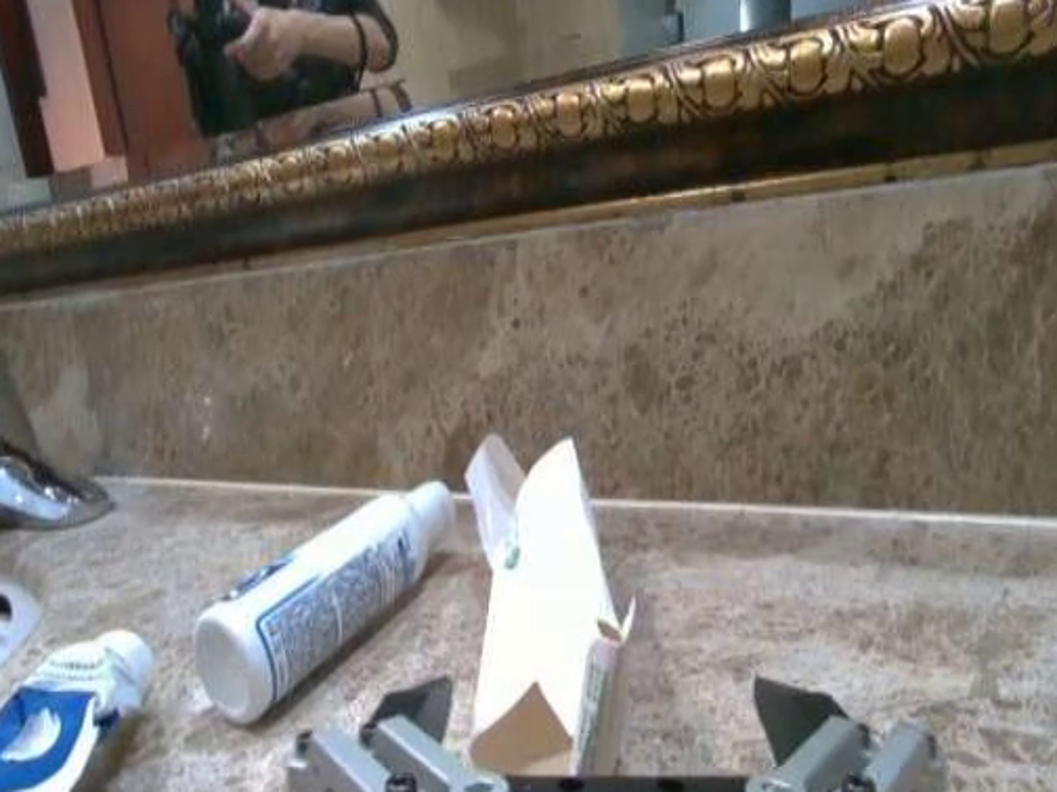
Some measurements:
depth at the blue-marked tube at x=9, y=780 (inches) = 8.8
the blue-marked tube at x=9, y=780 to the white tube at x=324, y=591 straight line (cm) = 11.1
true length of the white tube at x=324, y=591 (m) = 0.138
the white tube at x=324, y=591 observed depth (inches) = 11.4
